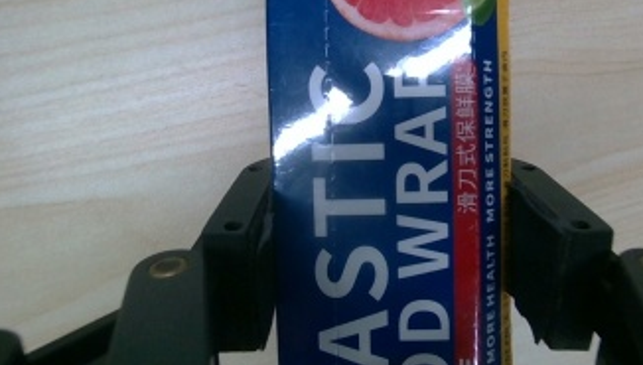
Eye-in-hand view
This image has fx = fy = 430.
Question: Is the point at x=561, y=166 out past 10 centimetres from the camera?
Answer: yep

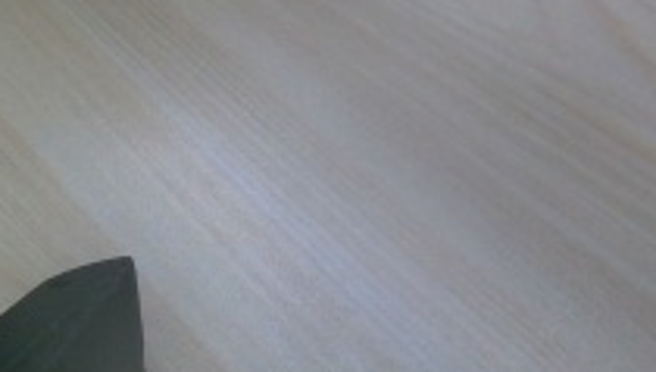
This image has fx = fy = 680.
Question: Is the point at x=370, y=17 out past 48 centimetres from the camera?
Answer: nope

